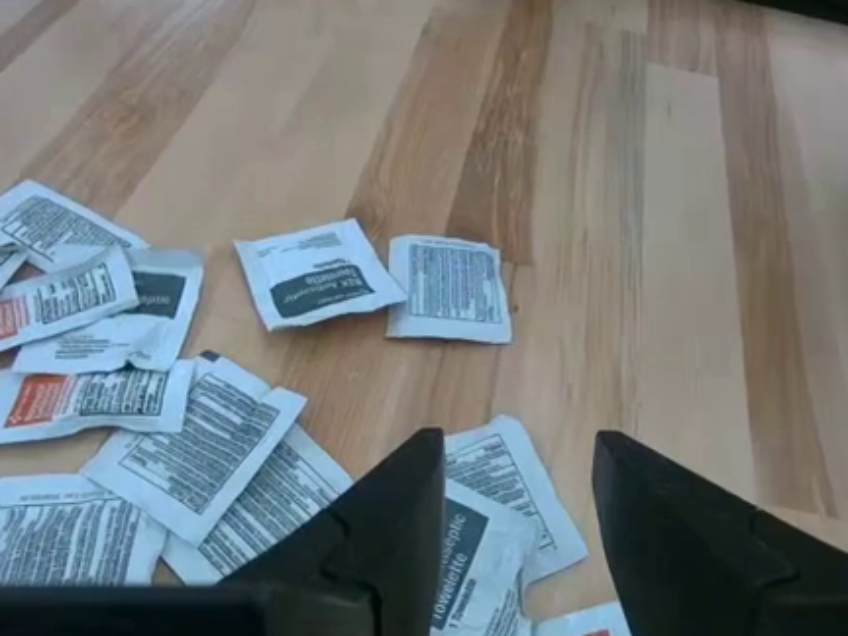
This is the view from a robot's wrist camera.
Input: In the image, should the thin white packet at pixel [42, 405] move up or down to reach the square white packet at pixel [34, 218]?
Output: up
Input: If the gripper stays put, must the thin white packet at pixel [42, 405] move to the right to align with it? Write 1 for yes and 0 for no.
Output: 1
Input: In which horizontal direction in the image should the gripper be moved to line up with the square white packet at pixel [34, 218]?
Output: left
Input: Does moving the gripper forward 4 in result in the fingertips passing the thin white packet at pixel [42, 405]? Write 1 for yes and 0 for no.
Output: 1
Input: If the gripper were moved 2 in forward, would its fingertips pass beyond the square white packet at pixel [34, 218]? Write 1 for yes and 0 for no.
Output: 0
